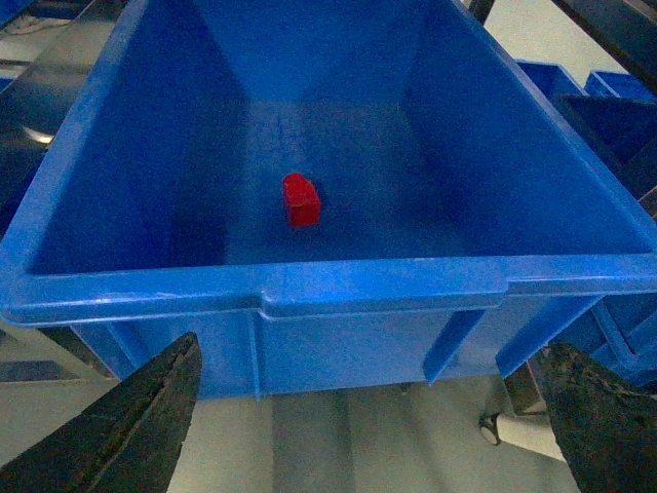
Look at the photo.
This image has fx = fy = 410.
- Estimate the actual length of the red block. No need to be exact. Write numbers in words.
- six centimetres
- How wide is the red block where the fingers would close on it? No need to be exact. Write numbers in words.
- three centimetres
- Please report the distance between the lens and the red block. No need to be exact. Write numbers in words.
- forty-three centimetres
